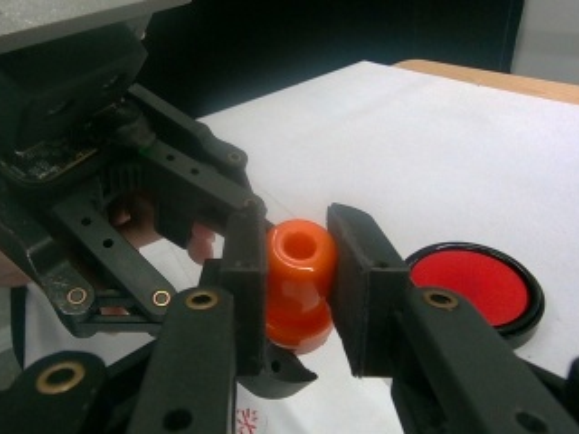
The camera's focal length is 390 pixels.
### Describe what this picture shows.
A black robotic gripper holds a shiny orange object with a rounded top over white paper, with a round red pad in a black rim to the right.

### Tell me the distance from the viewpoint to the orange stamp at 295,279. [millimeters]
89 mm

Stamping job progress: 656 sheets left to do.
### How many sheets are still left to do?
656 sheets

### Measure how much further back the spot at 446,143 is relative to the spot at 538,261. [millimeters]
128 mm

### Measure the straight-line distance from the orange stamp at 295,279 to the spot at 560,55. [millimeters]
1852 mm

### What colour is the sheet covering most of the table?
The sheet is white.

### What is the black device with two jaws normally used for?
It is used for gripping and holding objects.

